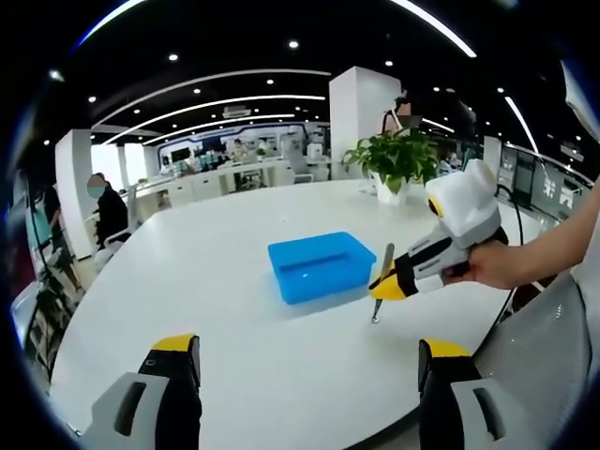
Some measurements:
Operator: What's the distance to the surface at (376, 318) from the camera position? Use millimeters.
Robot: 271
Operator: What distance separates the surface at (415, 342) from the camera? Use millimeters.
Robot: 221
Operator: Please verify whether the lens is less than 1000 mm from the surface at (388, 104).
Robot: No
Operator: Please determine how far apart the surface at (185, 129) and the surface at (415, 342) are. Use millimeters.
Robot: 6317
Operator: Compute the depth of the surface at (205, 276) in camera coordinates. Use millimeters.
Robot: 375
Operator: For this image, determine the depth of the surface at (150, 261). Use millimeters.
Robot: 428
